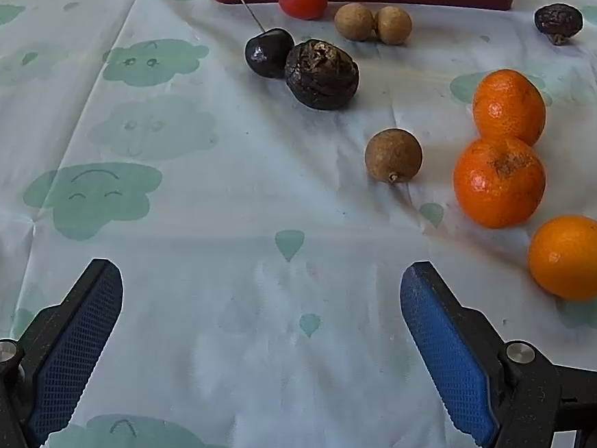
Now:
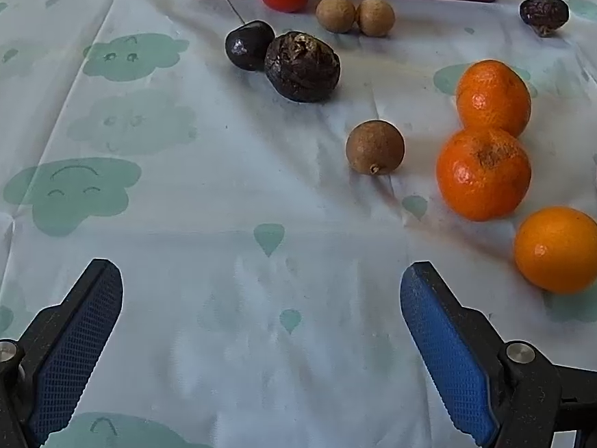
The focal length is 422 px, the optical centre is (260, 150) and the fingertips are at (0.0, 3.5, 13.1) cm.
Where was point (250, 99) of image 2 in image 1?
[270, 106]
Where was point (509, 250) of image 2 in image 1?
[524, 257]
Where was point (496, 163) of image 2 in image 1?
[511, 172]
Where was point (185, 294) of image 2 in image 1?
[205, 297]
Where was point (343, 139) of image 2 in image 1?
[362, 146]
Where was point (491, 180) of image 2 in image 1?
[507, 189]
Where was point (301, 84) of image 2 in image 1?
[321, 92]
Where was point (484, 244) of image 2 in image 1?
[499, 252]
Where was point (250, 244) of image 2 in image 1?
[270, 249]
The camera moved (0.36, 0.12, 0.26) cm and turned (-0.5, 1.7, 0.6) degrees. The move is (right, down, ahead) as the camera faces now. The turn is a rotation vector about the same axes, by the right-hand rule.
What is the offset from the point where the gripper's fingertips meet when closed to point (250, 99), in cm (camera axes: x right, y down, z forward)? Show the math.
In image 1: (270, 106)
Lens distortion: small
With the camera's turn undone = (270, 106) rotated by (0.5, -1.7, -0.6) degrees = (257, 102)
Shift in x = 257 - 250 = 7 px, too small to triangulate
Estimated depth ~ 21.4 cm
Right of the camera = (x - centre x) * depth / focal length = (250 - 260) * 21.4 / 422 = -0.5 cm
Down from the camera = (y - centre y) * depth / focal length = (99 - 150) * 21.4 / 422 = -2.6 cm
From the fingertips = (right, down, depth) - fingertips = (-0.5, -2.6, 21.4) - (0.0, 3.5, 13.1) = (-0.5, -6.1, 8.3) cm
Between the fingers? no
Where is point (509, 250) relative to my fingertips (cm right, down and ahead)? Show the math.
In image 1: (524, 257)
Lens distortion: too large to triangulate
Estimated depth ~ 15.4 cm
Right of the camera ~ 10.7 cm
Down from the camera ~ 4.3 cm
From the fingertips = (right, down, depth) - fingertips = (10.7, 4.3, 15.4) - (0.0, 3.5, 13.1) = (10.7, 0.8, 2.3) cm
Between the fingers? no
